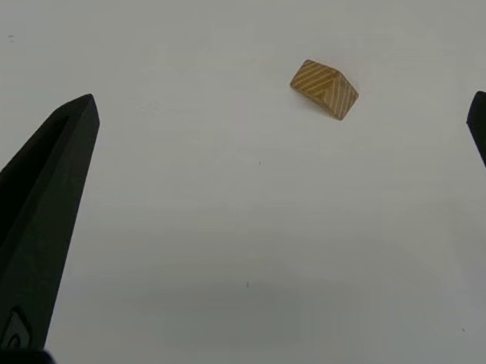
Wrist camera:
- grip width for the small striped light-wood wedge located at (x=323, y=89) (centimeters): 2.9
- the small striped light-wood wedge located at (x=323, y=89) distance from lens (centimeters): 36.5
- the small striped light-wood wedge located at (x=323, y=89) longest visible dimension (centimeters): 4.8
